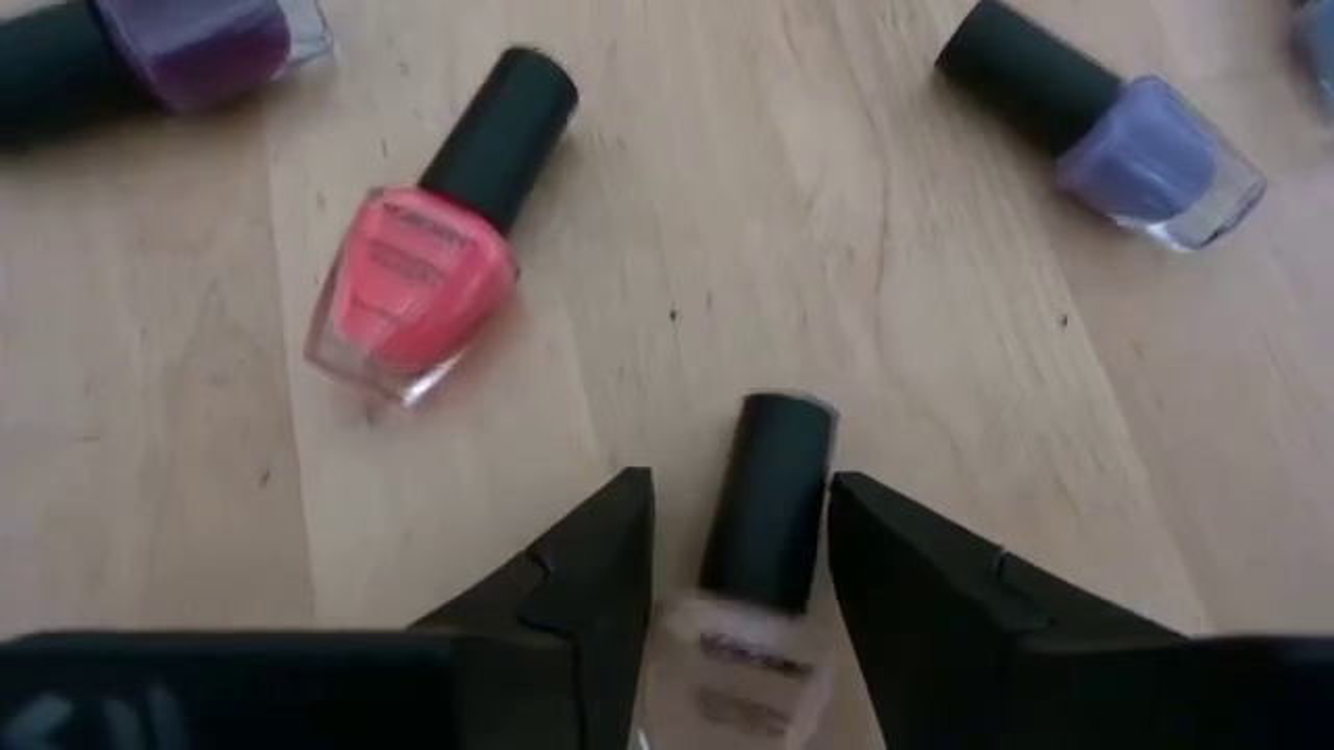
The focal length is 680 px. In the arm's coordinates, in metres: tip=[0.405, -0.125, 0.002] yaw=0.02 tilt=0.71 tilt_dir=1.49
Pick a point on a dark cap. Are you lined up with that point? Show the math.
Dark cap: at (757, 571)
Going straight down, the gripper lands at: (737, 493)
Gap right in the picture ≈ 0.000 m
Gap up in the picture ≈ -0.013 m
Picture right, in the arm's axes = (cos(yaw), sin(yaw)) = (cos(0.02), sin(0.02)) = (1.000, 0.020)
Picture up, in the arm's axes = (-sin(yaw), cos(yaw)) = (-0.020, 1.000)
Move = gap right × picture right + gap up × picture up = 0.000 × (1.000, 0.020) + (-0.013) × (-0.020, 1.000) = (0.000, -0.013) m
Target = tip + move = (0.405, -0.125) + (0.000, -0.013) = (0.405, -0.138) m
Distance to move = √(0.000² + (-0.013)²) = 0.013 m
Lined up (within 0.02 m)? 0.013 < 0.02, so yes
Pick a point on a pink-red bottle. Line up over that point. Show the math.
Pink-red bottle: at (424, 273)
Going straight down, the gripper lands at: (737, 493)
Gap right in the picture ≈ -0.048 m
Gap up in the picture ≈ 0.028 m
Picture right, in the arm's axes = (cos(yaw), sin(yaw)) = (cos(0.02), sin(0.02)) = (1.000, 0.020)
Picture up, in the arm's axes = (-sin(yaw), cos(yaw)) = (-0.020, 1.000)
Move = gap right × picture right + gap up × picture up = -0.048 × (1.000, 0.020) + 0.028 × (-0.020, 1.000) = (-0.049, 0.027) m
Target = tip + move = (0.405, -0.125) + (-0.049, 0.027) = (0.356, -0.098) m
Distance to move = √((-0.049)² + 0.027²) = 0.056 m
Lined up before the move (within 0.02 m)? 0.056 ≥ 0.02, so no
